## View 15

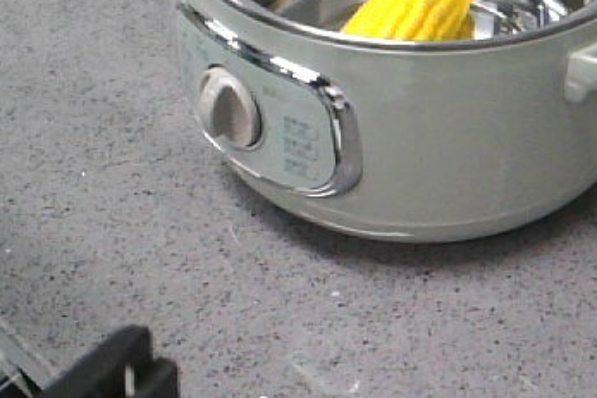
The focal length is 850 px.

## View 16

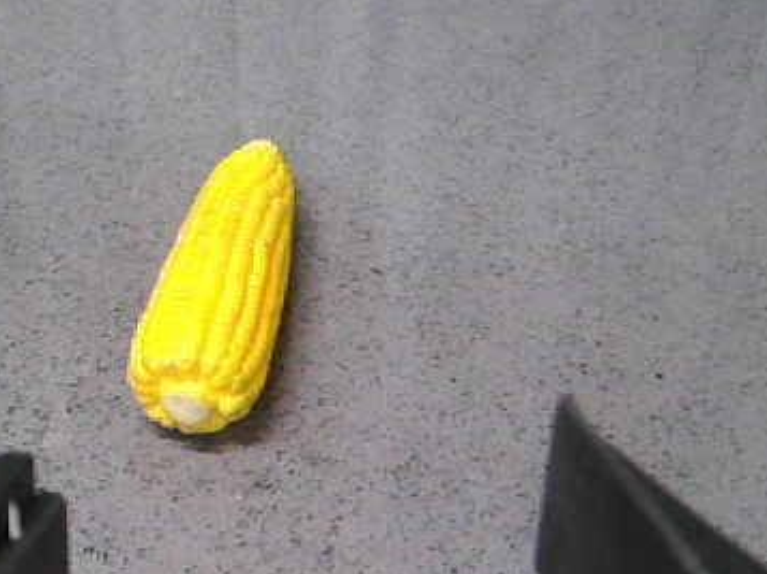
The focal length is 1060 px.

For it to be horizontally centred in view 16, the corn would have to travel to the right.
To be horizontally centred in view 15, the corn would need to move left.
